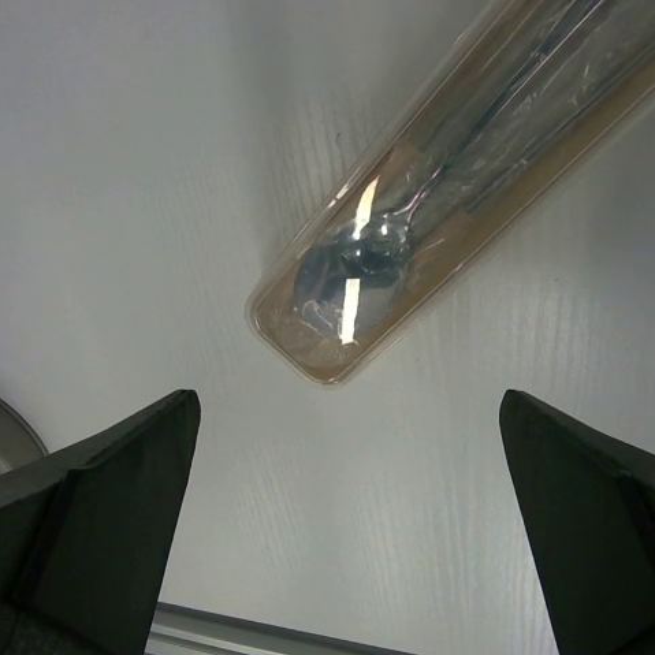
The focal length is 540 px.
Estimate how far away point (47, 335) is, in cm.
27.9
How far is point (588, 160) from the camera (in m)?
0.163
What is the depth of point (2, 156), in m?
0.236
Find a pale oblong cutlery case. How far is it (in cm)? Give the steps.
Pixel: (458, 179)
Endpoints: (424, 83), (534, 200)
Size in the image = sqrt((534 - 424)^2 + (200 - 83)^2) = 161 px
Actual size: about 5.1 cm
Depth = focal length * actual size / size in the image = 540 * 5.1 / 161 = 17.1 cm
